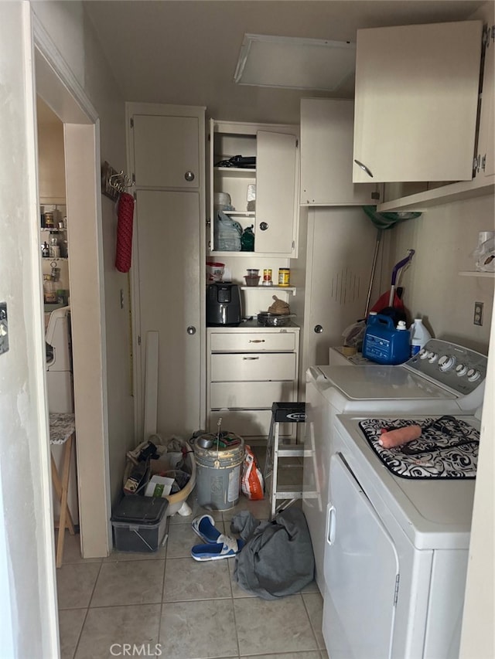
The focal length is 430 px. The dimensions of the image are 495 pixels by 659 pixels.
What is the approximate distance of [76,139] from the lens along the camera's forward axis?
168cm

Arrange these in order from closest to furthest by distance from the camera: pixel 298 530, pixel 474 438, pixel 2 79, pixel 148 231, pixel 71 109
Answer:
pixel 2 79 < pixel 474 438 < pixel 71 109 < pixel 298 530 < pixel 148 231

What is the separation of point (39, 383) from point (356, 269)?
210 centimetres

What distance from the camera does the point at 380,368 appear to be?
1.87m

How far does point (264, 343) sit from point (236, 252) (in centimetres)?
65

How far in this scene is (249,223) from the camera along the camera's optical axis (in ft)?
10.6

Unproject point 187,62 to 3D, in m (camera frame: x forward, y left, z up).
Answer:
(2.01, 0.28, 1.25)

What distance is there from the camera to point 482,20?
1.50 metres

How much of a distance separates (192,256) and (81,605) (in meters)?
1.91

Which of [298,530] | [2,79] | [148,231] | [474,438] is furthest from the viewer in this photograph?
[148,231]

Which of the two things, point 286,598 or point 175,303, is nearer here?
point 286,598

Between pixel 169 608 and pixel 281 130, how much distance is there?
273cm

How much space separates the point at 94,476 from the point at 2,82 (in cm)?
156

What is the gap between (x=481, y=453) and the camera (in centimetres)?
63

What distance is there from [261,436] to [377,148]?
6.60 ft

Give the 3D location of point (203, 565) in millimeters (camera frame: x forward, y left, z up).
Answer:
(1929, 200, -1063)

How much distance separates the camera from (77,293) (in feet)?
5.77

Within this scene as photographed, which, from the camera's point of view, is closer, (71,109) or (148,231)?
(71,109)

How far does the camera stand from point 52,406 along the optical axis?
6.62 feet

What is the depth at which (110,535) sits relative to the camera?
1.99 m

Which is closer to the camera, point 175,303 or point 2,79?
point 2,79

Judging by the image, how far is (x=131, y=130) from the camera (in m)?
2.57

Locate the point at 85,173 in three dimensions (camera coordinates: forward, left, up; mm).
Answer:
(1707, 647, 623)
